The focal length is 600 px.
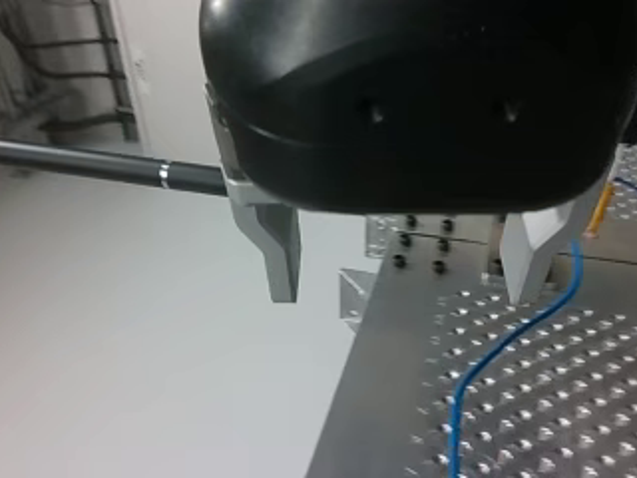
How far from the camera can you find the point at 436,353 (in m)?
0.362

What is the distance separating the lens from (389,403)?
33.0 cm

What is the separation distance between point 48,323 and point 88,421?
1.207 ft

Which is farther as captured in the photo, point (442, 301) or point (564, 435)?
point (442, 301)

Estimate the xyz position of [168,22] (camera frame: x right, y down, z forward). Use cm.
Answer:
(-41.3, -59.7, 173.1)

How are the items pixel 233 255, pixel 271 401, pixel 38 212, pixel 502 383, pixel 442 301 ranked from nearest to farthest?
1. pixel 502 383
2. pixel 442 301
3. pixel 271 401
4. pixel 233 255
5. pixel 38 212

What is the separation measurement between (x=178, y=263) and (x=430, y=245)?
136.0 cm

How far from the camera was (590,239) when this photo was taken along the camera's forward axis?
465mm

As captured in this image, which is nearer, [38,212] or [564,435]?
[564,435]

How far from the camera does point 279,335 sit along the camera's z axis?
4.797ft

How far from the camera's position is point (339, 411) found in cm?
32.7

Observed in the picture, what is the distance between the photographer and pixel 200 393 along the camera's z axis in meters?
1.322

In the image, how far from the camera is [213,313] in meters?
1.545

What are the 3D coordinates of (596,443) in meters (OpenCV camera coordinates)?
(0.143, 0.105, 0.302)

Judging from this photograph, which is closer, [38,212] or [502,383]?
[502,383]

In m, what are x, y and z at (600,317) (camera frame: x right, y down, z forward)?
(0.185, 0.052, 0.385)

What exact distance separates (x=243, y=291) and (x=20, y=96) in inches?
46.58

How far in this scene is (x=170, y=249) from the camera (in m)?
1.790

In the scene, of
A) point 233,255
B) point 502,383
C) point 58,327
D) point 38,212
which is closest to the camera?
point 502,383

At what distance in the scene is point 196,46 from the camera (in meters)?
1.753

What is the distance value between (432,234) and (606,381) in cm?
18.0

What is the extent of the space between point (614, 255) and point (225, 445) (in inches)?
37.10

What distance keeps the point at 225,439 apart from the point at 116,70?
4.787ft
